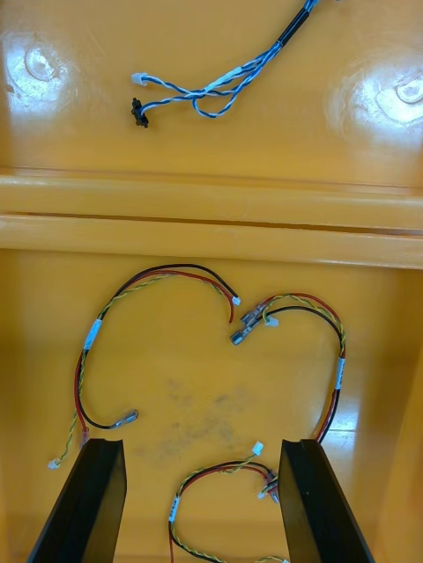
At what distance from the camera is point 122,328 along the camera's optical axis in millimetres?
231

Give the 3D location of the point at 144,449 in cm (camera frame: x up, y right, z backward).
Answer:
(-12.6, -4.4, -25.8)

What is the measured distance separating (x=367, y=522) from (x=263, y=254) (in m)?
0.27

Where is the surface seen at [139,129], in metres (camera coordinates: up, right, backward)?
(0.087, -0.037, -0.199)

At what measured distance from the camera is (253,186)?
20.6cm

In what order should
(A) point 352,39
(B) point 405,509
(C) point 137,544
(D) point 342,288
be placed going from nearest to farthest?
(A) point 352,39 < (D) point 342,288 < (B) point 405,509 < (C) point 137,544

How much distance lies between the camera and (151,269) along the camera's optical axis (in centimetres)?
22.1

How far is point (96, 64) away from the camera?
189 millimetres

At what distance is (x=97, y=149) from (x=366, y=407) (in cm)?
25.4

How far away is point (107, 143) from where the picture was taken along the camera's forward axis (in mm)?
200

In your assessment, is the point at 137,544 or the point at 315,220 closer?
the point at 315,220

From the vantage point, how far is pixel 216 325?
233mm

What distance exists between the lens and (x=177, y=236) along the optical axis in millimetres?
152

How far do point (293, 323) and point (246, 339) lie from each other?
0.03 meters

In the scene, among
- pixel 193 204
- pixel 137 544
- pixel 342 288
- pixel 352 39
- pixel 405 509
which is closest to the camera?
pixel 193 204

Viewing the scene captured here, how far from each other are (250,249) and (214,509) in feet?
0.76

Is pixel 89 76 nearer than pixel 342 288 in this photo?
Yes

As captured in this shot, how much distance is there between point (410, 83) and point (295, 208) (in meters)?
0.12

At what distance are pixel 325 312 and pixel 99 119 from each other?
0.18 metres

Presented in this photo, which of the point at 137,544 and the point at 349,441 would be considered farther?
the point at 137,544

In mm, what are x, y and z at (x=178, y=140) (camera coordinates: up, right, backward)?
(82, -15, -201)

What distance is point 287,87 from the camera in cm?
19.5

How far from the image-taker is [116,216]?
0.15 meters
